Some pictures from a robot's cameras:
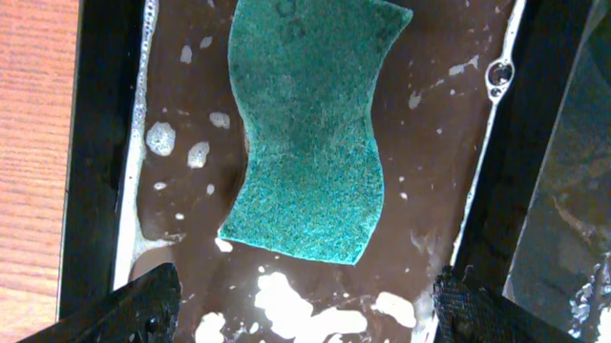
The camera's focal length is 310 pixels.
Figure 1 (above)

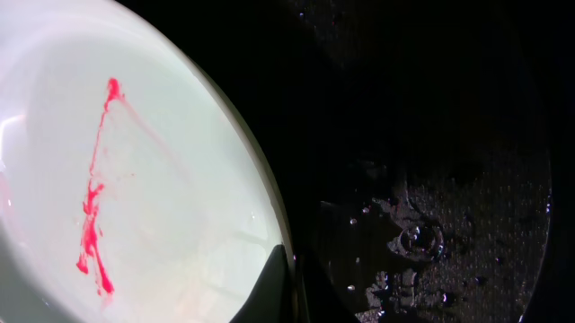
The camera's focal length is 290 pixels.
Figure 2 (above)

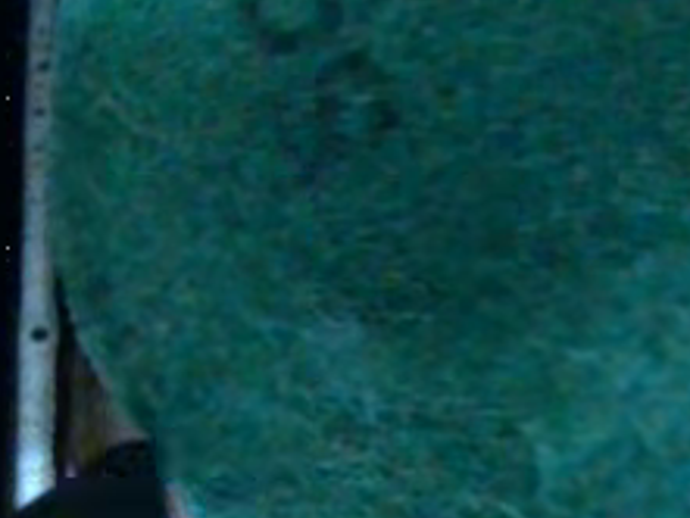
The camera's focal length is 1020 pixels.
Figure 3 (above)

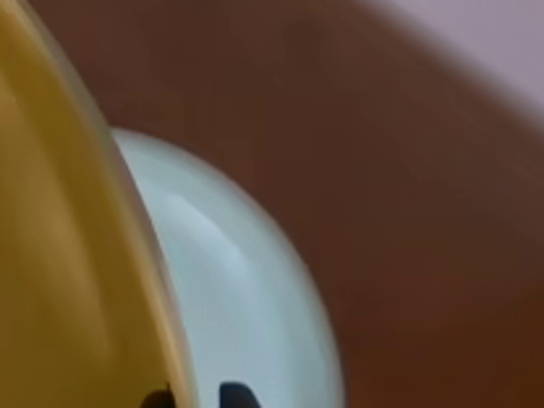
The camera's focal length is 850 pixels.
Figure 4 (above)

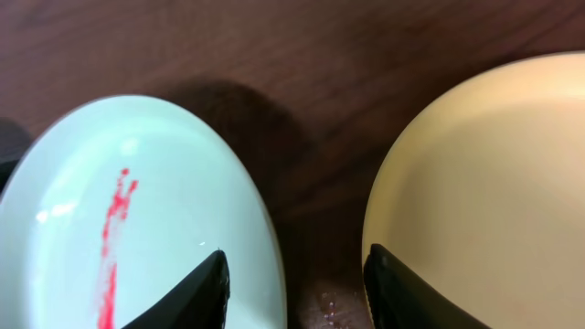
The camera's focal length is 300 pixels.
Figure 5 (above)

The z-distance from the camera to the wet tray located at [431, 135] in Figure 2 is 11 cm.
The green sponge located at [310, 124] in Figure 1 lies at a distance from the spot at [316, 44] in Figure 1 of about 4 cm.
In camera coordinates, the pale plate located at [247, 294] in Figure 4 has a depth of 35 cm.
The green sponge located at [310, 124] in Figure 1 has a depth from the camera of 15 cm.
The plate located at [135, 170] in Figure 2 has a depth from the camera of 14 cm.
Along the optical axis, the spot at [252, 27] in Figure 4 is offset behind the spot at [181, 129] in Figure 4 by 8 cm.
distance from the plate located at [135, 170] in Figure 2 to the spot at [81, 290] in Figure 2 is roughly 10 cm
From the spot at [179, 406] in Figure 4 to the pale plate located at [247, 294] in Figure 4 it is 27 cm.
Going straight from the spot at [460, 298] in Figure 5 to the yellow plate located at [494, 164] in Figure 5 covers 6 cm.
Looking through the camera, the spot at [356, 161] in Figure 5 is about 16 cm away.
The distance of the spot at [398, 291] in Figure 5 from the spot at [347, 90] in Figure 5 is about 13 cm.
